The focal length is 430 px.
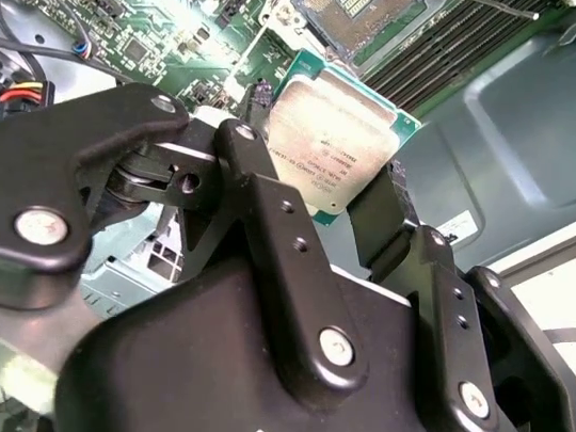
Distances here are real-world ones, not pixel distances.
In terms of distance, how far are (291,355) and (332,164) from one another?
9.6 centimetres

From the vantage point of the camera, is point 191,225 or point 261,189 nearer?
point 261,189

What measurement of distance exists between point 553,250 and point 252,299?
14.7 centimetres

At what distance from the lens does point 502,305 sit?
113 millimetres

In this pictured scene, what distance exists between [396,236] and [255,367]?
83mm

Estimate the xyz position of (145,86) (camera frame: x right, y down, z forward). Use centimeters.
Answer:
(-3.6, -3.3, 11.0)

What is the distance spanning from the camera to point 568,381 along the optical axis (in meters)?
0.098

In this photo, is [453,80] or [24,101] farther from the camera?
[453,80]

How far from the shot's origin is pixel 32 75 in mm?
261

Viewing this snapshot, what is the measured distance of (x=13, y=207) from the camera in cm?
6.1

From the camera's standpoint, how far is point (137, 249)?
296mm

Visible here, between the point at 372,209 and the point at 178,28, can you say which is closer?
the point at 372,209

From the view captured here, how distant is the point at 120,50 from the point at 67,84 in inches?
2.30

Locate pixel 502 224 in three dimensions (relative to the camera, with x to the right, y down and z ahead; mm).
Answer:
(102, 4, 198)

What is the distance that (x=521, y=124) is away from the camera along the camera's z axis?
230 millimetres

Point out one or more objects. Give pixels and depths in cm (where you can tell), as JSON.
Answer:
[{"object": "thin lever rod", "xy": [486, 1]}, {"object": "cpu", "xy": [333, 145], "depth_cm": 14.6}]

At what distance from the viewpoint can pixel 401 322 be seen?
0.304 feet

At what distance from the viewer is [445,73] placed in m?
0.272
